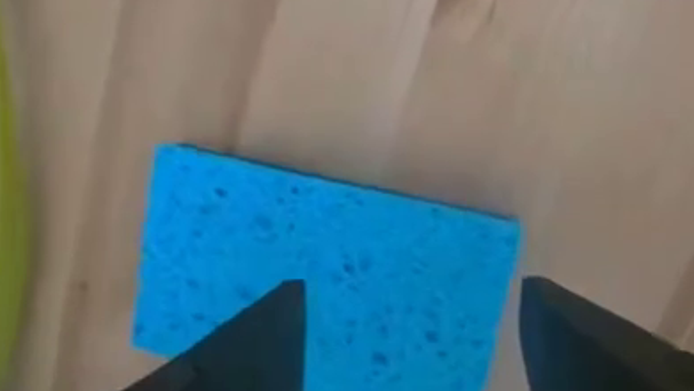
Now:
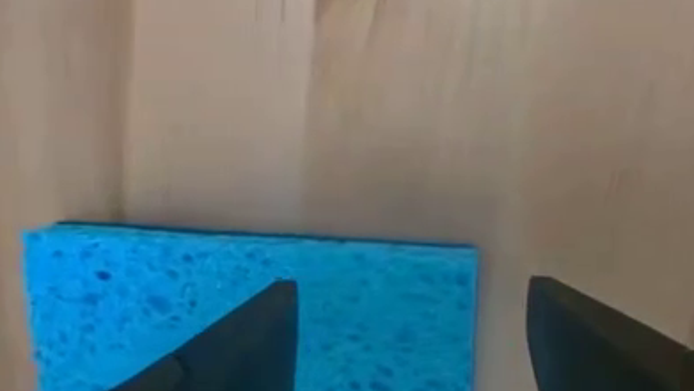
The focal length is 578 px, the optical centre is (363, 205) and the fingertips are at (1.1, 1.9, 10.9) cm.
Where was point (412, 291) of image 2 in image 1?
[469, 244]
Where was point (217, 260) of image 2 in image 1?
[320, 195]
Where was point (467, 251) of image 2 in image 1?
[511, 221]
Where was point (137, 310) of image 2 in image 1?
[243, 224]
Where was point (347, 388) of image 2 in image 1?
[403, 310]
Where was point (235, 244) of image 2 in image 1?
[336, 184]
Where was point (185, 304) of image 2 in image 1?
[285, 226]
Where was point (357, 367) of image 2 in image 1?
[415, 294]
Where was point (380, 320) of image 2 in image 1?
[440, 262]
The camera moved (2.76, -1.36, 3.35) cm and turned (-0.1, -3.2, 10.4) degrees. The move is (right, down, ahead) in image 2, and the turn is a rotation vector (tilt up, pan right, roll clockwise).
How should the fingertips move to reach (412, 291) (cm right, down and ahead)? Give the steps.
Match in image 1: (469, 244)
Lens distortion: small
Without the rotation = (469, 244) rotated by (0.1, 3.2, -10.4) degrees = (508, 221)
Shift in x = 508 - 412 = 96 px
Pixels from centre = 508 - 363 = 145 px
Depth = (focal length * move right - pixels from centre * move ahead) / shift = (578 * 2.76 - 145 * 3.35) / 96 = (1595.28 - 485.75) / 96 = 1109.53 / 96 = 11.6 cm
Right of the camera = (x - centre x) * depth / focal length = (412 - 363) * 11.6 / 578 = 1.0 cm
Down from the camera = (y - centre y) * depth / focal length = (291 - 205) * 11.6 / 578 = 1.7 cm
From the fingertips = (right, down, depth) - fingertips = (1.0, 1.7, 11.6) - (1.1, 1.9, 10.9) = (-0.1, -0.2, 0.7) cm
Would closing now pinch that exact spot? maybe
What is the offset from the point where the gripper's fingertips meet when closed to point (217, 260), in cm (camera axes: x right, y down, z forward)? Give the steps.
Match in image 1: (320, 195)
Lens distortion: small
Without the rotation = (320, 195) rotated by (0.1, 3.2, -10.4) degrees = (351, 199)
Shift in x = 351 - 217 = 134 px
Pixels from centre = 351 - 363 = -12 px
Depth = (focal length * move right - pixels from centre * move ahead) / shift = (578 * 2.76 - (-12) * 3.35) / 134 = (1595.28 - (-40.2)) / 134 = 1635.48 / 134 = 12.2 cm
Right of the camera = (x - centre x) * depth / focal length = (217 - 363) * 12.2 / 578 = -3.1 cm
Down from the camera = (y - centre y) * depth / focal length = (260 - 205) * 12.2 / 578 = 1.2 cm
From the fingertips = (right, down, depth) - fingertips = (-3.1, 1.2, 12.2) - (1.1, 1.9, 10.9) = (-4.2, -0.7, 1.3) cm
Would closing now pinch that exact spot? maybe
